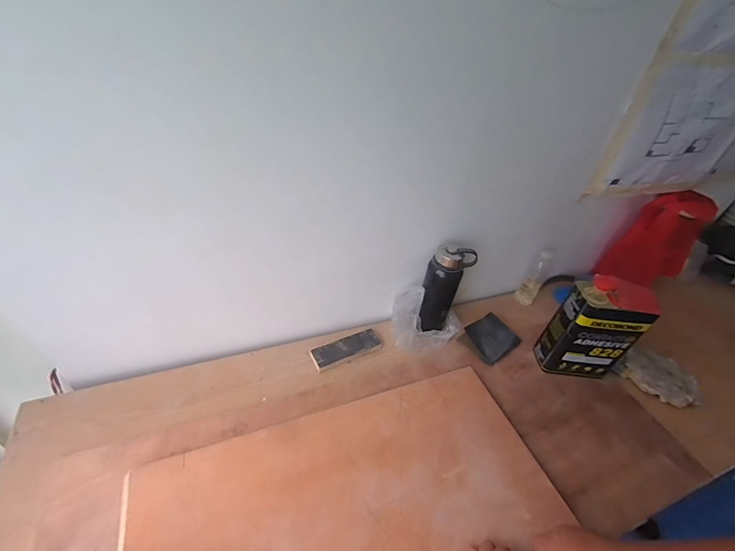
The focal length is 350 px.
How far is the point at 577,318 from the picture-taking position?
30.26 inches

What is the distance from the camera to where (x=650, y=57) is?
69.9cm

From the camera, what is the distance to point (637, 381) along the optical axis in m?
0.90

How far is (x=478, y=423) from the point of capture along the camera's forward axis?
2.427 feet

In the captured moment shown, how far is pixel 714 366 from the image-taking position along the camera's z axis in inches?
38.10

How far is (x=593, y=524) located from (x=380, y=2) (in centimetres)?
106.0

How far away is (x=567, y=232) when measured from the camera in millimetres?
1062

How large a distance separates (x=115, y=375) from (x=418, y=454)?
0.68 meters

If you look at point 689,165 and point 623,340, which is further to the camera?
point 689,165

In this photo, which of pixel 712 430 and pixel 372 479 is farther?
pixel 712 430

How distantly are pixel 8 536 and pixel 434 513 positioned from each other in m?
0.69

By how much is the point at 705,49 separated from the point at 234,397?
4.053 ft

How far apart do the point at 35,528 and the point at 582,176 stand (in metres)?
1.33

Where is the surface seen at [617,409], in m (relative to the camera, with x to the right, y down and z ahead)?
(0.597, 0.320, 0.846)

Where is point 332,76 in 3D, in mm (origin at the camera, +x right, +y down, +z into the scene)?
(-83, -466, 829)

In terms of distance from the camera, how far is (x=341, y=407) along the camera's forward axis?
74.1 centimetres

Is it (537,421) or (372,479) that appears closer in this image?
(372,479)

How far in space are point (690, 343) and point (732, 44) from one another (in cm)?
76.0

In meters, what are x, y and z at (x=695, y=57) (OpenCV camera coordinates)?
(0.687, -0.458, 0.742)

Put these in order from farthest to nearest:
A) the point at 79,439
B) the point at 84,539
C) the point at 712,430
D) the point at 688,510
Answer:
the point at 688,510, the point at 712,430, the point at 79,439, the point at 84,539

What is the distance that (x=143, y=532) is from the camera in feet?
1.85

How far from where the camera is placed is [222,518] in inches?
23.07

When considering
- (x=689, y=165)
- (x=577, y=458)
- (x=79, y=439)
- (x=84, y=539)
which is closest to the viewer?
(x=84, y=539)
